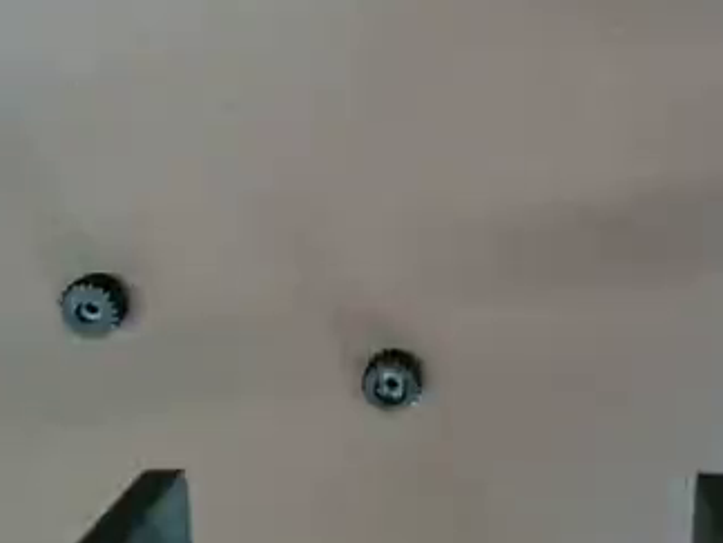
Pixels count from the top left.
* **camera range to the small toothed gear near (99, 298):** 30.2 cm.
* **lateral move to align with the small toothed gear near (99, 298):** Left 13.2 cm.
